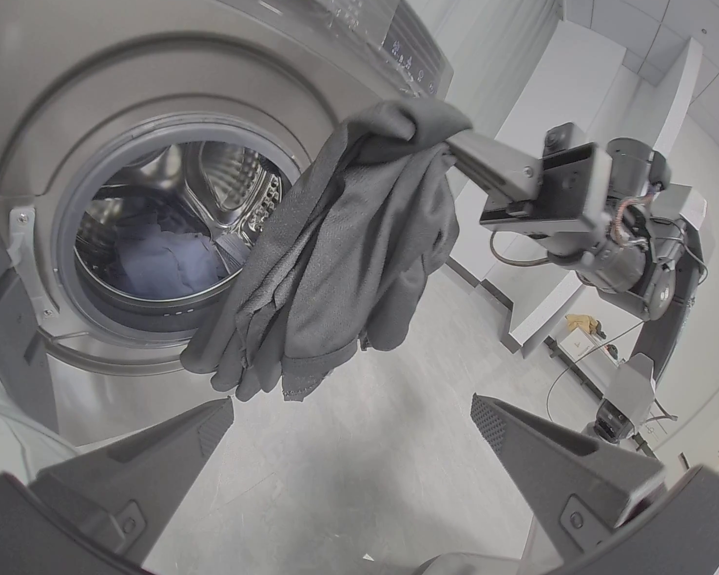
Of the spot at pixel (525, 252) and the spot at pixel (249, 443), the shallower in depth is the spot at pixel (249, 443).
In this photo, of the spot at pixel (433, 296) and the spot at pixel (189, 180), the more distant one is the spot at pixel (433, 296).
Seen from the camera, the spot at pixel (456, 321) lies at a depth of 64.8 inches.
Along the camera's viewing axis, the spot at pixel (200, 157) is 16.3 inches out.
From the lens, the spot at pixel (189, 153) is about 15.4 inches away.
